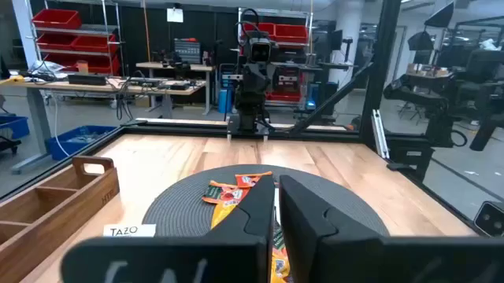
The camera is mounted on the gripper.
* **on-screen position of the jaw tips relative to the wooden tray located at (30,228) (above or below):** Above.
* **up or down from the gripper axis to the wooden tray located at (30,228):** Down.
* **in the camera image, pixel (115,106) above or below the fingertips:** Above.
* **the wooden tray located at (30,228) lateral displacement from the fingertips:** 26.1 cm left.
